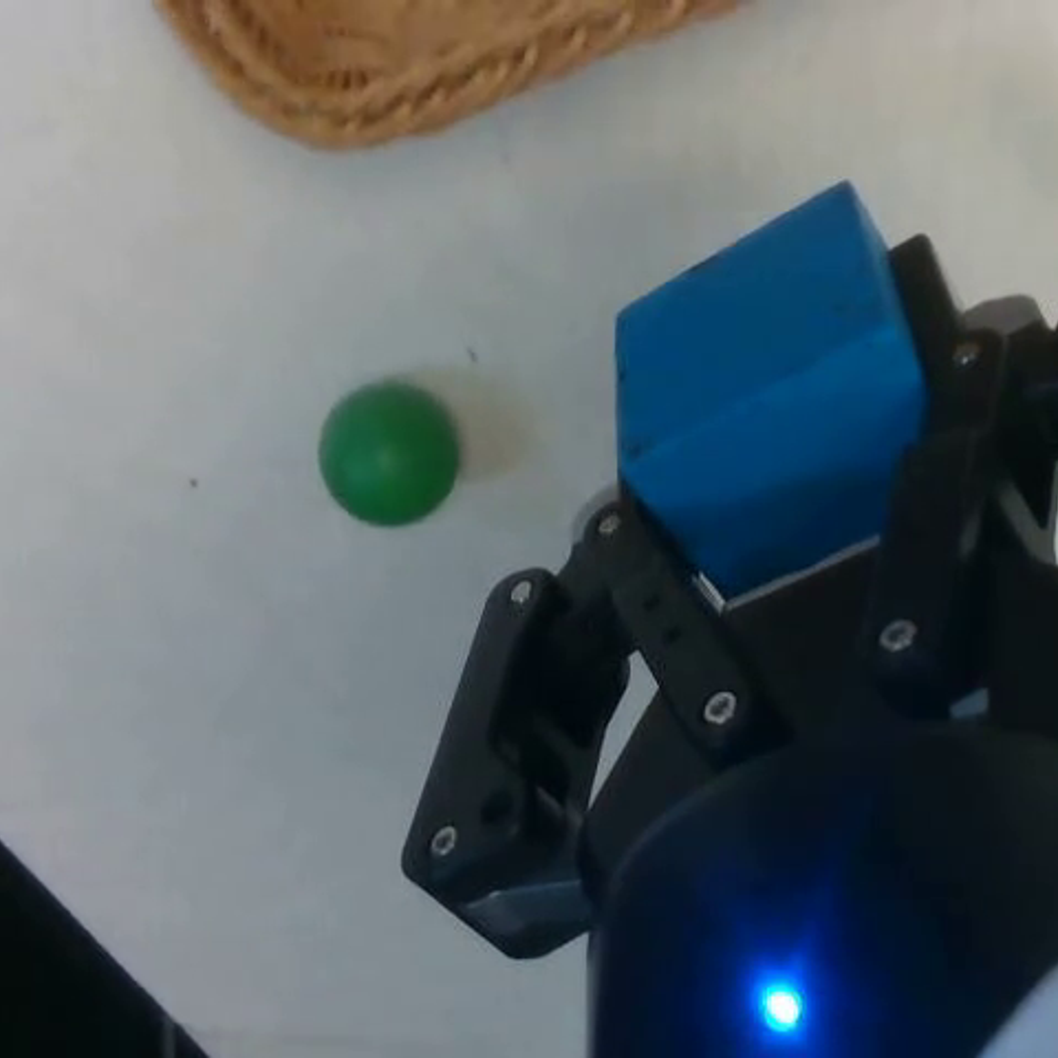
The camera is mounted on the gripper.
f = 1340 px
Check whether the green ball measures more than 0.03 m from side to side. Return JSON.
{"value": true}
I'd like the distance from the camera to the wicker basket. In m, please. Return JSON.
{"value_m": 0.306}
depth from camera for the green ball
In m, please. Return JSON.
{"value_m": 0.403}
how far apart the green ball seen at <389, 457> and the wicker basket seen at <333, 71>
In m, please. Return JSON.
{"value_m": 0.126}
